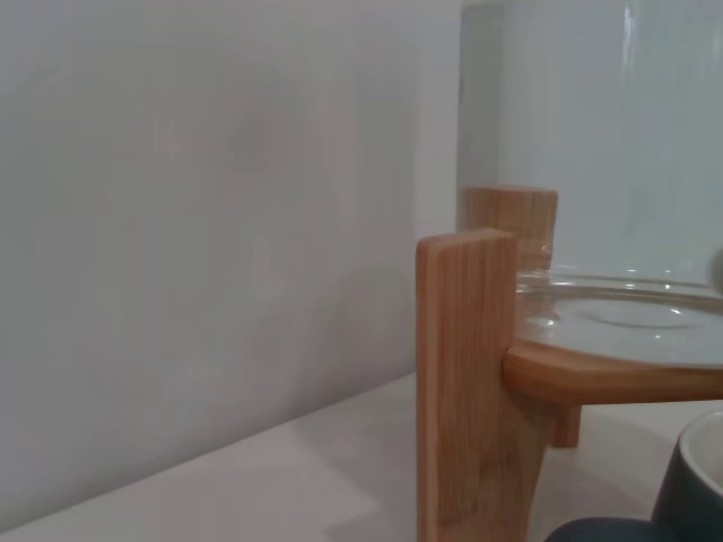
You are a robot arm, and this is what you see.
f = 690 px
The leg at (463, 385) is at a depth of two hundred thirty-four millimetres.
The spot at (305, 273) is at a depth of four hundred sixteen millimetres.
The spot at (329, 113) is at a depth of four hundred two millimetres.
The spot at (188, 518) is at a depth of three hundred twenty-three millimetres.
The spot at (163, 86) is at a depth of three hundred thirty-three millimetres.
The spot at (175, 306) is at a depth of three hundred sixty-three millimetres.
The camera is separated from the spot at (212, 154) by three hundred fifty-eight millimetres.
